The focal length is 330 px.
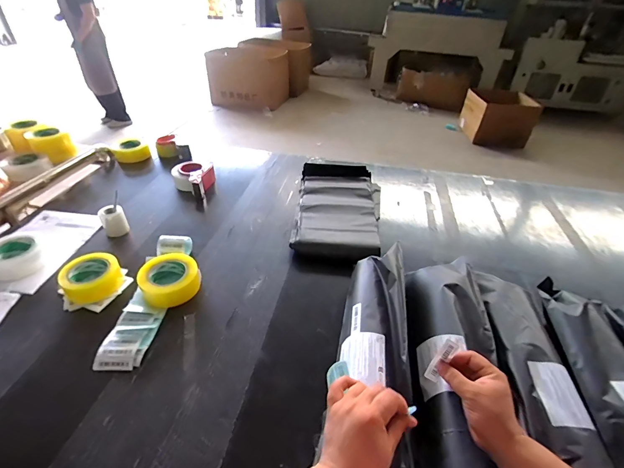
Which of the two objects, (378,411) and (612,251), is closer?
(378,411)

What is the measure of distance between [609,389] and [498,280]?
0.242 meters

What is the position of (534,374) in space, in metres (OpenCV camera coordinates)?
(0.364, 0.229, 0.542)

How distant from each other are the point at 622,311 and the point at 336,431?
0.687 metres

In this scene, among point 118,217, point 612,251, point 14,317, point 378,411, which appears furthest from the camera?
point 612,251

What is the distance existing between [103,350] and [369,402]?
520 mm

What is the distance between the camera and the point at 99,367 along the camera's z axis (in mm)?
608

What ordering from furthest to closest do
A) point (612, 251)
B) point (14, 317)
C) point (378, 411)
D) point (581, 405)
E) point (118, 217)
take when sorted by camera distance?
point (612, 251) > point (118, 217) > point (14, 317) > point (581, 405) > point (378, 411)

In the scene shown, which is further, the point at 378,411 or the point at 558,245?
the point at 558,245

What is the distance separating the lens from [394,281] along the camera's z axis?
64.9cm

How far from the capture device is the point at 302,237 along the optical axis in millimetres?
880

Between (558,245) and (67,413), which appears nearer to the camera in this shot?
(67,413)

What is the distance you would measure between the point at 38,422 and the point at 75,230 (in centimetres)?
53.4

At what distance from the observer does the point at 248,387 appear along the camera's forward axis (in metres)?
0.597

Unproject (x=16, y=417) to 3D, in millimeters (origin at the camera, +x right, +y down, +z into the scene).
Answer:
(-476, 295, 533)

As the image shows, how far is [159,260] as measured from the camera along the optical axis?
0.760 metres

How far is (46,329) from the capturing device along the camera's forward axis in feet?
2.236

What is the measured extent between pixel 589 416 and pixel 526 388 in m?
0.084

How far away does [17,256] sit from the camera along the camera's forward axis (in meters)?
0.799

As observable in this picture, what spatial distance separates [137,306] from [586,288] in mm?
1280

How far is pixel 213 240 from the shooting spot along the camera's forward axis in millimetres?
922

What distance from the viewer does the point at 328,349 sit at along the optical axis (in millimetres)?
668

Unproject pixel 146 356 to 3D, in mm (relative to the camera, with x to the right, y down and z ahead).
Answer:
(-315, 232, 630)
